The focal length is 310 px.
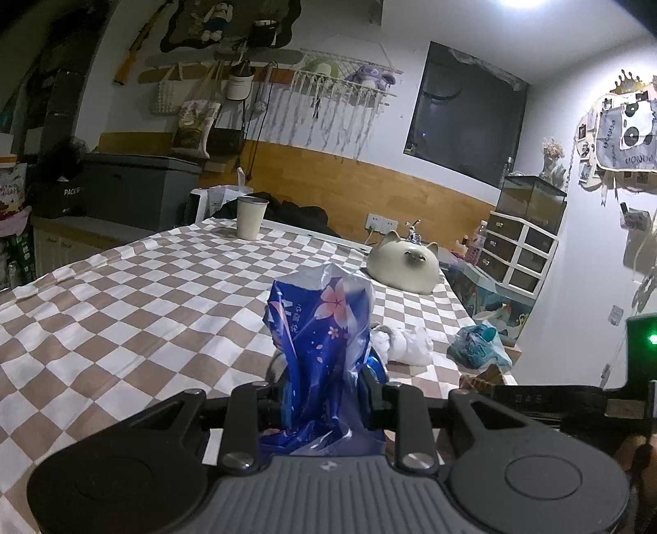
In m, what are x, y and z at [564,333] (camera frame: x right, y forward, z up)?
(0.878, 0.884, -0.126)

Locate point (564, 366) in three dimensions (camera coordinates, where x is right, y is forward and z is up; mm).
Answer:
(846, 837, -241)

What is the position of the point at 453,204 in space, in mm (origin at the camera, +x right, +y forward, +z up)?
(695, 1543, 524)

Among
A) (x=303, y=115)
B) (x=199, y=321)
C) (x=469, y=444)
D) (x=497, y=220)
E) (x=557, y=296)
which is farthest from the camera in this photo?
(x=303, y=115)

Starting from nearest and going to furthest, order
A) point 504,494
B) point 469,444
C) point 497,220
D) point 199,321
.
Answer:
point 504,494 → point 469,444 → point 199,321 → point 497,220

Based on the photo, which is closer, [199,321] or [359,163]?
[199,321]

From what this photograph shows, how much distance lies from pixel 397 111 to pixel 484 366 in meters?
1.525

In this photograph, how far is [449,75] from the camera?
4.390ft

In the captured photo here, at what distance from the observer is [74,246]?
123.9 centimetres

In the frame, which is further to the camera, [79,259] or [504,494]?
[79,259]

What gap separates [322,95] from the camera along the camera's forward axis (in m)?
1.400

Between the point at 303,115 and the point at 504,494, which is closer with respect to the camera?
the point at 504,494

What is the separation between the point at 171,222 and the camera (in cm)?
144.8

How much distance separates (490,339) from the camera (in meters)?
0.373

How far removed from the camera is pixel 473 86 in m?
1.344

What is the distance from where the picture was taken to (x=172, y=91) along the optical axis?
1.409 meters

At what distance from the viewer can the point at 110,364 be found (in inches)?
9.08

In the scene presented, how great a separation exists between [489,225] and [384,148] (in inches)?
27.26

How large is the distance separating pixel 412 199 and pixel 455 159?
37.0 centimetres

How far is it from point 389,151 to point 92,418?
168.1cm

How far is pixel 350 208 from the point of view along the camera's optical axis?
1.610 meters

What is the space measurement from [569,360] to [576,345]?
0.201 ft

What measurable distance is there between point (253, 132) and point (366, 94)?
0.669 metres
